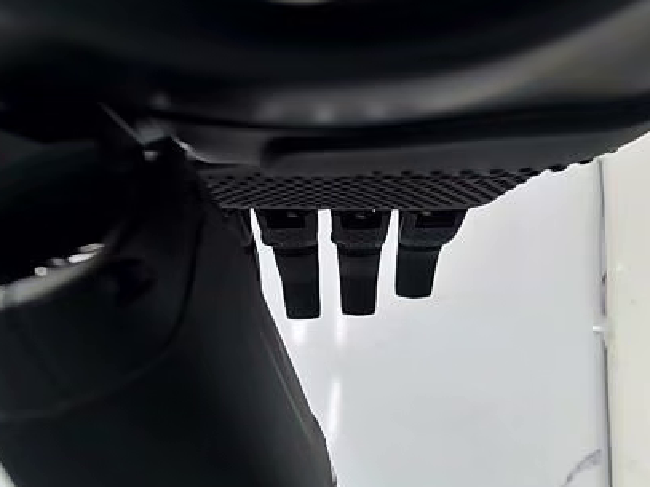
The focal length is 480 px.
point (516, 324) depth estimate:
458 mm
camera-to-point (578, 476) distance:
417 mm
spatial distance point (578, 476) to point (532, 162):
461 mm
closest between point (467, 248) and point (532, 162):
Point (532, 162)
greater camera distance (point (569, 312), point (213, 324)):
Point (569, 312)
point (162, 254) z distance from camera:
55 mm
